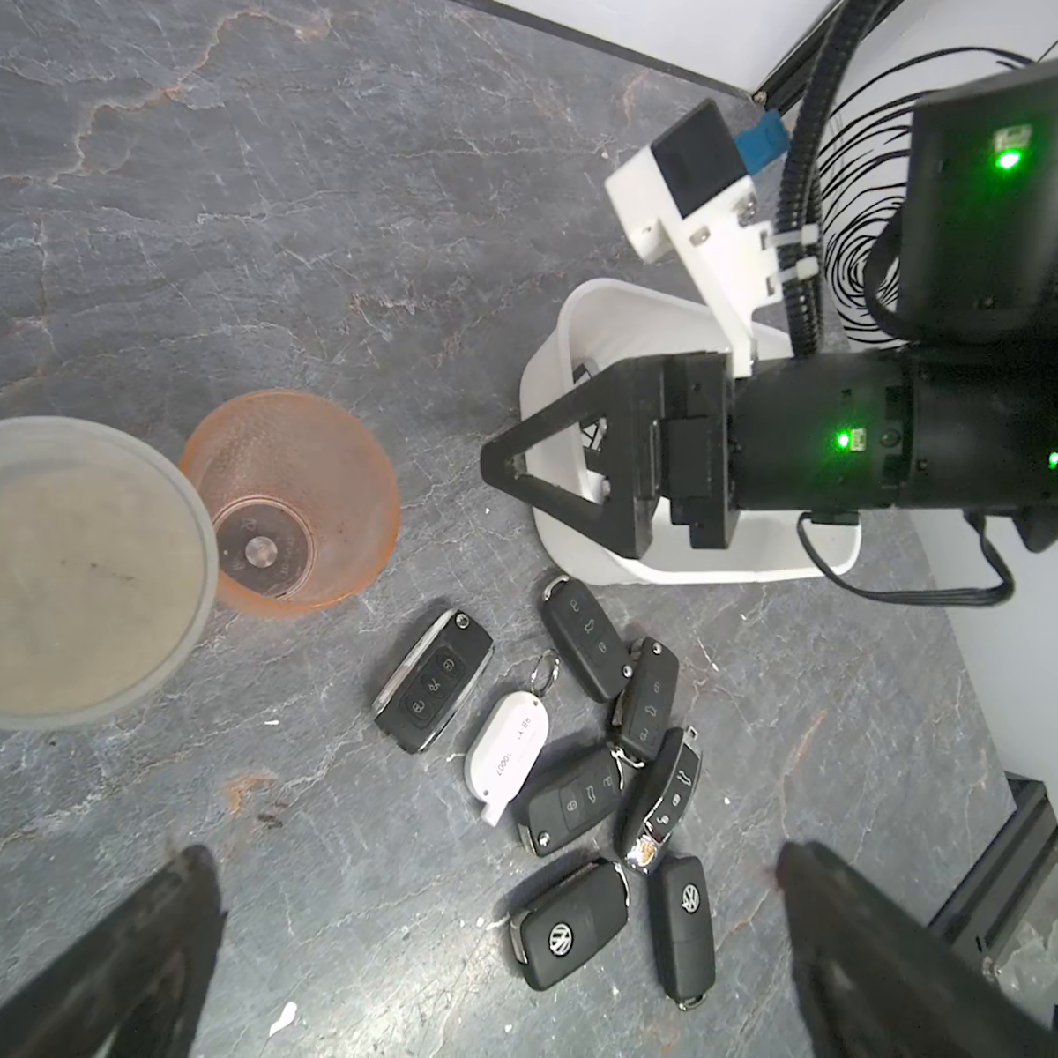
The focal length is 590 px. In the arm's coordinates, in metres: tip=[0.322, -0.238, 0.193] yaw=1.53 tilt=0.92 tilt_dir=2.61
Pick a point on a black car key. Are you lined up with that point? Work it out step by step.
Black car key: pixel (567, 923)
Where the gripper would land if it went straight down: (264, 788)
Gap right in the image ≈ 0.141 m
Gap up in the image ≈ -0.061 m
Image right, in the arm's axes = (cos(yaw), sin(yaw)) = (cos(1.53), sin(1.53)) = (0.041, 0.999)
Image up, in the arm's axes = (-sin(yaw), cos(yaw)) = (-0.999, 0.041)
Move = gap right × image right + gap up × image up = 0.141 × (0.041, 0.999) + (-0.061) × (-0.999, 0.041) = (0.067, 0.138) m
Goal = tip + move = (0.322, -0.238) + (0.067, 0.138) = (0.389, -0.100) m
Distance to move = √(0.067² + 0.138²) = 0.153 m
Lined up (within 0.02 m)? 0.153 ≥ 0.02, so no
